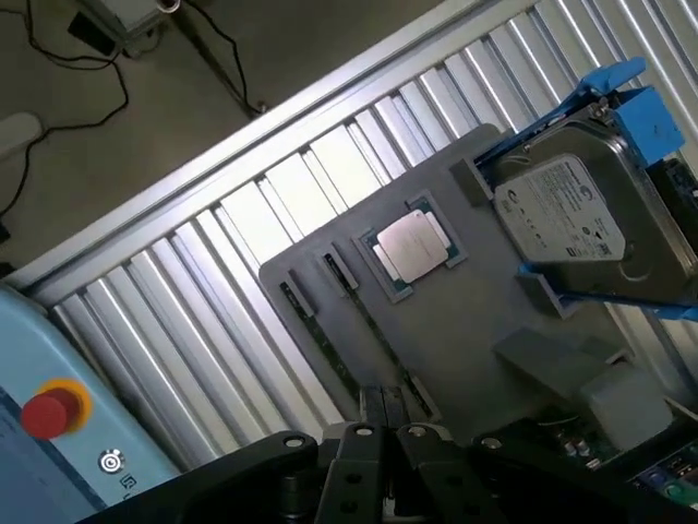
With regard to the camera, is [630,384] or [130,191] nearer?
[630,384]

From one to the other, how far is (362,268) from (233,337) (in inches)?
4.44

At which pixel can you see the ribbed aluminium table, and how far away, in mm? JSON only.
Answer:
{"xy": [219, 284], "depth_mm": 326}

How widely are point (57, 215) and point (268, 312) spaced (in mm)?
1178

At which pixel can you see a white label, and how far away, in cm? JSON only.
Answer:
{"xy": [567, 213], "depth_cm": 22.8}

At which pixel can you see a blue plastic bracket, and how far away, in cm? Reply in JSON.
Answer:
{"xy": [644, 109], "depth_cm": 16.3}

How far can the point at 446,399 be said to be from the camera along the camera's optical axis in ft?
1.05

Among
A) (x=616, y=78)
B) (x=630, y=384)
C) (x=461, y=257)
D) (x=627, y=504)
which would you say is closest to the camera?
(x=627, y=504)

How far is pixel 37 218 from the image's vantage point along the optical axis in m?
1.21

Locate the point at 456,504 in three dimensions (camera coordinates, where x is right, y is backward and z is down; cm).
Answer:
(1.9, -7.5, 4.2)

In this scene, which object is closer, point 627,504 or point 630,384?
point 627,504

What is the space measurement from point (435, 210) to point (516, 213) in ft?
0.18

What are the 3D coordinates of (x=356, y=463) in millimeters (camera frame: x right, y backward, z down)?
(2, -90, 41)

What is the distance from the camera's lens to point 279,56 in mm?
1152

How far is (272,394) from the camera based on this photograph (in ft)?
1.09

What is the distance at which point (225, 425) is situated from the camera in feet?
1.08

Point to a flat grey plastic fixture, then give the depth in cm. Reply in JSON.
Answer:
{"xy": [491, 317], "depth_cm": 31.9}

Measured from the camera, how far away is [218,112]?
1.20 metres

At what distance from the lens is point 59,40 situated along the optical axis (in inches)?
47.23

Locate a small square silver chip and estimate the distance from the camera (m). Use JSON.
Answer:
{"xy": [413, 246], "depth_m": 0.303}

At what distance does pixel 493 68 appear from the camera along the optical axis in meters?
0.32

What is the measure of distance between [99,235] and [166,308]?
0.07 metres
